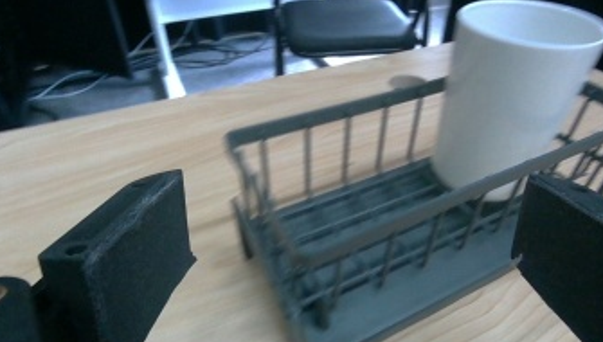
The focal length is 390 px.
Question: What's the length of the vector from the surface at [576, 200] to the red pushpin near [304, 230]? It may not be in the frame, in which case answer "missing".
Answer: missing

Question: Does this frame include the white cup?
Answer: yes

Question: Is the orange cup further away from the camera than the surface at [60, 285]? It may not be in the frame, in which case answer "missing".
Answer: missing

